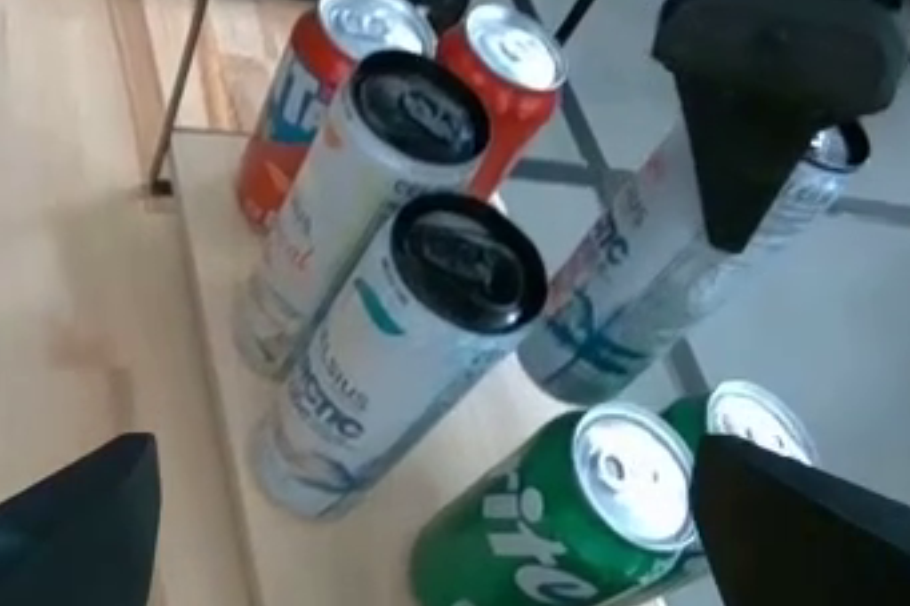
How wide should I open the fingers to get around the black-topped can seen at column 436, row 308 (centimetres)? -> Around 5.3 cm.
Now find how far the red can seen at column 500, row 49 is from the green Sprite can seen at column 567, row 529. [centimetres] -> Around 22.7 cm.
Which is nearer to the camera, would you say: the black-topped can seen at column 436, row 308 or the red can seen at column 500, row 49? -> The black-topped can.
